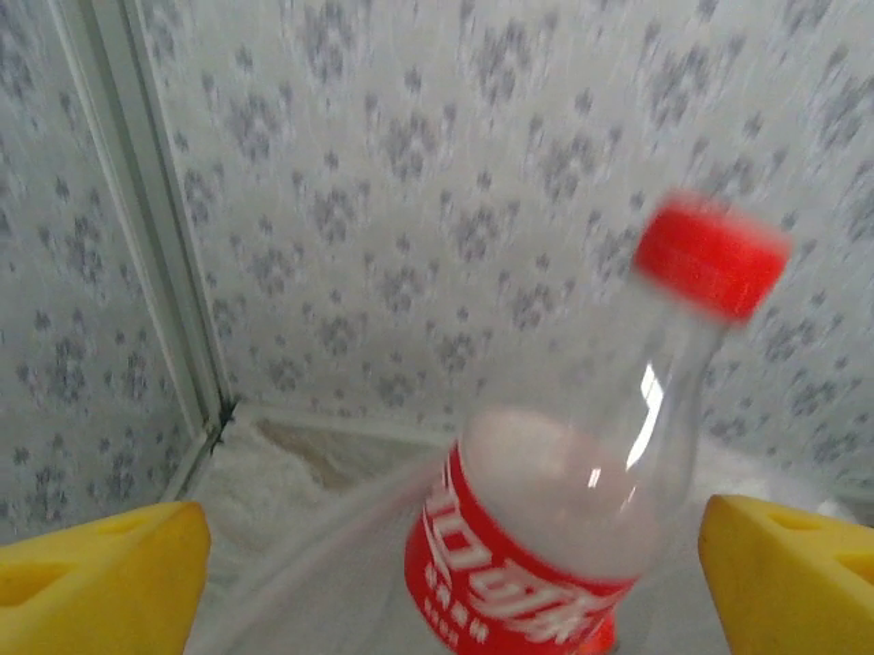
The gripper needs to line up with the red-capped bottle at column 546, row 547; what side-to-side move does that take? (Unit: inches)
=> 1.0 inches right.
At what distance from the camera does the red-capped bottle at column 546, row 547 appear? (Unit: inches)
=> 5.3 inches.
